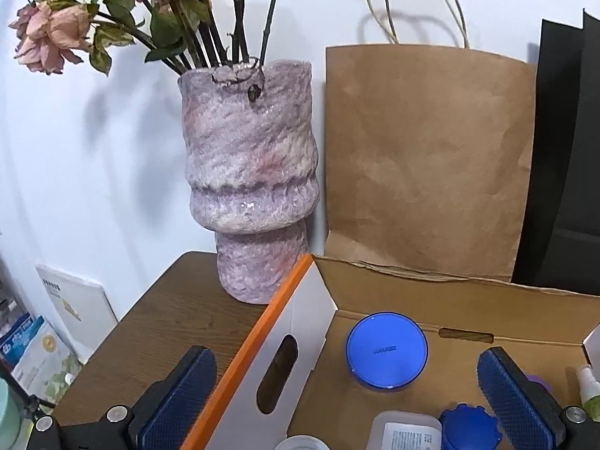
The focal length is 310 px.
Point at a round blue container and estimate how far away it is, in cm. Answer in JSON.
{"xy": [387, 351], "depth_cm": 23.3}
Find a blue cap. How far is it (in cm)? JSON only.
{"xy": [469, 436], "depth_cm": 17.7}
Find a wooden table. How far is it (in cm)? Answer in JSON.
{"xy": [157, 336], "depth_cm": 27.0}
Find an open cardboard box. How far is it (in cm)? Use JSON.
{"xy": [469, 290], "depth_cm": 26.1}
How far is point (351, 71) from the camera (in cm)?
25.0
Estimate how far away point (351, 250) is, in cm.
32.6
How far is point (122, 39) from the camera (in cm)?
16.0
